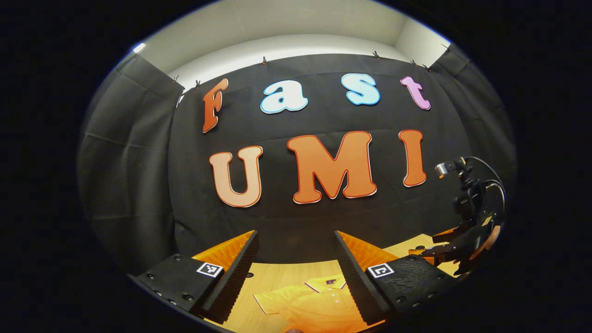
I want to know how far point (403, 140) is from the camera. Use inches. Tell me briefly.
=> 21.9 in from the camera.
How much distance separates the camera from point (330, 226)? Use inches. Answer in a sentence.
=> Its depth is about 24.3 in.
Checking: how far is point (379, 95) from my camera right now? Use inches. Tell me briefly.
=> Around 24.4 in.
